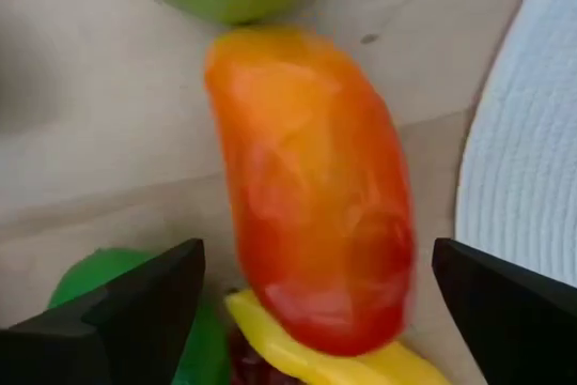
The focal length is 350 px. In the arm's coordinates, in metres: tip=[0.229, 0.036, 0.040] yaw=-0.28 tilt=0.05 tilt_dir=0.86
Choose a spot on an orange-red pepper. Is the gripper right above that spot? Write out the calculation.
Orange-red pepper: at (313, 193)
Going straight down, the gripper lands at: (316, 256)
Gap right in the picture ≈ -0.003 m
Gap up in the picture ≈ 0.023 m
Picture right, in the arm's axes = (cos(yaw), sin(yaw)) = (cos(-0.28), sin(-0.28)) = (0.961, -0.276)
Picture up, in the arm's axes = (-sin(yaw), cos(yaw)) = (0.276, 0.961)
Move = gap right · picture right + gap up · picture up = -0.003 · (0.961, -0.276) + 0.023 · (0.276, 0.961) = (0.003, 0.023) m
New position = tip + move = (0.229, 0.036) + (0.003, 0.023) = (0.232, 0.059) m
Length of the move = √(0.003² + 0.023²) = 0.023 m
Lined up (within 0.02 m)? 0.023 ≥ 0.02, so no
